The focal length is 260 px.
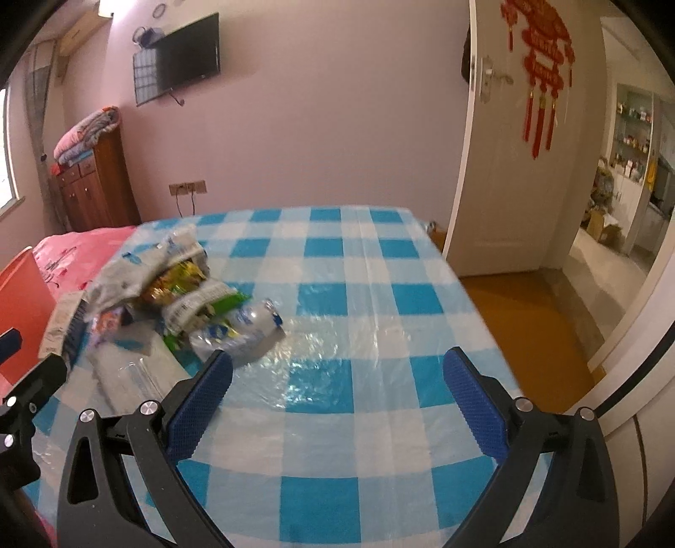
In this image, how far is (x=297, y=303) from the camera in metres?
0.288

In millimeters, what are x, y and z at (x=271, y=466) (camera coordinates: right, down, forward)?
(-50, 137, 150)

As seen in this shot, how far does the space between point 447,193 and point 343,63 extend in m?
0.912

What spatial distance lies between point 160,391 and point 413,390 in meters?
0.222

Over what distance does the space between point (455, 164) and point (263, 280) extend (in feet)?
4.321

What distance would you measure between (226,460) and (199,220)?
44.1cm

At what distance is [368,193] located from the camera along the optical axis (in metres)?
1.406

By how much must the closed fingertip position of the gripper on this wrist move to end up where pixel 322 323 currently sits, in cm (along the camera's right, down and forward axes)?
(-1.9, 0.9, 13.6)

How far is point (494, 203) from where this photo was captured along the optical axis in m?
0.984

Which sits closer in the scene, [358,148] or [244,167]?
[358,148]

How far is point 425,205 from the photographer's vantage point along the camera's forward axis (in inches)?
55.18

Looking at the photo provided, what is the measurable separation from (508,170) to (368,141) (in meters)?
0.715

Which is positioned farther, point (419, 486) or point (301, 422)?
point (301, 422)

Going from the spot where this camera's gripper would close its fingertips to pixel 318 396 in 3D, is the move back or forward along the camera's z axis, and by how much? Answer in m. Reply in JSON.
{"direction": "forward", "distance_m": 0.071}

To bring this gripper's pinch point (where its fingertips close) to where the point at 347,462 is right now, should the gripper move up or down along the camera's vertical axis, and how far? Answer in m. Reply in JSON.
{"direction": "down", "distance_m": 0.097}

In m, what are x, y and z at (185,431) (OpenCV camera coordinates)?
(-0.049, 0.049, 0.062)

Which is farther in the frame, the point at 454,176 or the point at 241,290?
the point at 454,176

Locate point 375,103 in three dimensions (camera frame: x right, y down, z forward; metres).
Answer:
(0.182, -0.880, 1.080)

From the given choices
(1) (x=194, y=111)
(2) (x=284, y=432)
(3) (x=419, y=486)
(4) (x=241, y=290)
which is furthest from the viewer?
(1) (x=194, y=111)

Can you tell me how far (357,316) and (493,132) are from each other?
3.285ft

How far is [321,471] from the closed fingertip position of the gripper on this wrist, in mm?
105

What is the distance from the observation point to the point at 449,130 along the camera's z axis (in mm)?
1104

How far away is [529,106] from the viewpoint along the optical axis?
687 mm

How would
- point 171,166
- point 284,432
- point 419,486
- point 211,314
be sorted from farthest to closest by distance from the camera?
point 171,166 > point 211,314 > point 284,432 > point 419,486

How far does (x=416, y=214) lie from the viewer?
4.736 feet

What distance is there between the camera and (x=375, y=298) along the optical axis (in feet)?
0.974

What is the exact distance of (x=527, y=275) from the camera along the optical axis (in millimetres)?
1304
